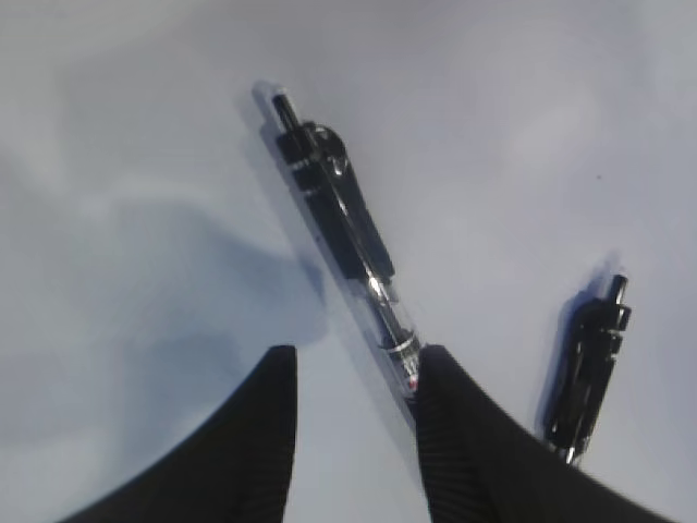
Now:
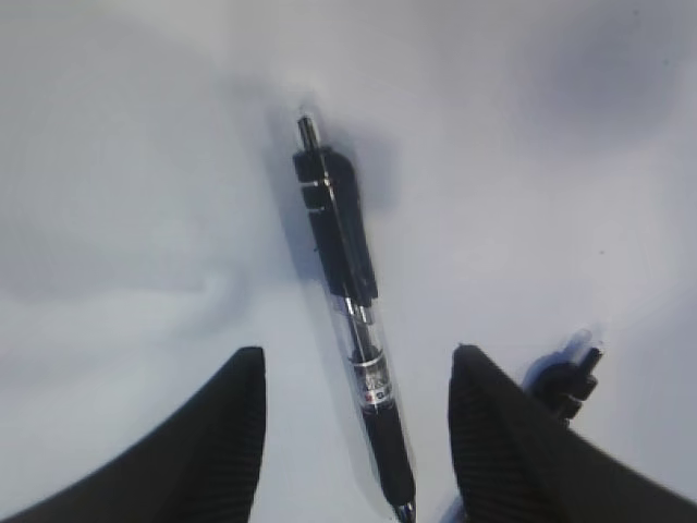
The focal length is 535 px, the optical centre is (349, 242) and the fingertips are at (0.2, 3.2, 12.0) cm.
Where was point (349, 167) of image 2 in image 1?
[336, 139]
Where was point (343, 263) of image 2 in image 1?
[350, 245]
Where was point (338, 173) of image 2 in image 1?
[326, 147]
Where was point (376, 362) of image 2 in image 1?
[410, 343]
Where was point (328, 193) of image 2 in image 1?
[321, 169]
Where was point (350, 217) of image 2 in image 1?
[348, 191]
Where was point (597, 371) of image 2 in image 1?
[624, 300]
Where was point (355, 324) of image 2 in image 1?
[380, 307]
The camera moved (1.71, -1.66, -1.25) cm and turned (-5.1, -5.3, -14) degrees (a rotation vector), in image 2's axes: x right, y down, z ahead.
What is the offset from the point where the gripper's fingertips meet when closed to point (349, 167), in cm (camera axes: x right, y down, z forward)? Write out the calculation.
In image 1: (336, 139)
Lens distortion: small
Corrected for the turn = (336, 139) rotated by (5.1, 5.3, 14) degrees = (417, 95)
Parallax in y = 95 - 167 = -72 px
Pixels from centre = 95 - 242 = -147 px
Depth = (focal length · move down - pixels from centre · move ahead) / parallax = (535 · (-1.66) - (-147) · (-1.25)) / (-72) = (-888.1 - 183.75) / (-72) = -1071.85 / (-72) = 14.9 cm
Right of the camera = (x - centre x) · depth / focal length = (349 - 349) · 14.9 / 535 = 0.0 cm
Down from the camera = (y - centre y) · depth / focal length = (167 - 242) · 14.9 / 535 = -2.1 cm
Offset = (right, down, depth) - fingertips = (0.0, -2.1, 14.9) - (0.2, 3.2, 12.0) = (-0.2, -5.3, 2.9) cm
If I closed now, would that point be between the fingertips? no
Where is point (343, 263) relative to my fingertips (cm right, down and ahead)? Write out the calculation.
In image 1: (350, 245)
Lens distortion: small
Corrected for the turn = (350, 245) rotated by (5.1, 5.3, 14) degrees = (404, 204)
Parallax in x = 404 - 343 = 61 px
Pixels from centre = 404 - 349 = 55 px
Depth = (focal length · move right - pixels from centre · move ahead) / parallax = (535 · 1.71 - 55 · (-1.25)) / 61 = (914.85 - (-68.75)) / 61 = 983.6 / 61 = 16.1 cm
Right of the camera = (x - centre x) · depth / focal length = (343 - 349) · 16.1 / 535 = -0.2 cm
Down from the camera = (y - centre y) · depth / focal length = (263 - 242) · 16.1 / 535 = 0.6 cm
Offset = (right, down, depth) - fingertips = (-0.2, 0.6, 16.1) - (0.2, 3.2, 12.0) = (-0.4, -2.6, 4.1) cm
If I closed now, would that point be between the fingertips? no
